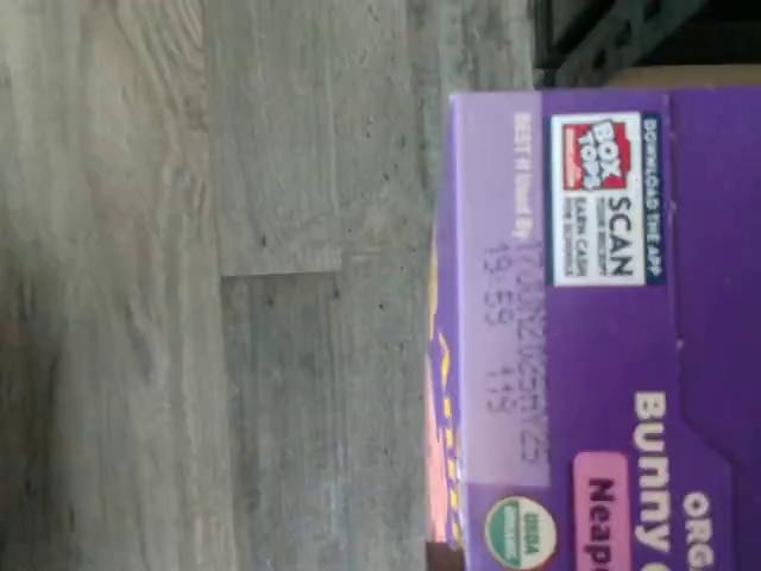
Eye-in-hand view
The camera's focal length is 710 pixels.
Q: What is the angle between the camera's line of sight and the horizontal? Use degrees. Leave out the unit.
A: 88
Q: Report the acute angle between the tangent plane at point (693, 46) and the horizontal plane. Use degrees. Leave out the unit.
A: 89
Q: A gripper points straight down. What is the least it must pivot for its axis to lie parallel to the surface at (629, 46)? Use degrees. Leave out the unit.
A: 1
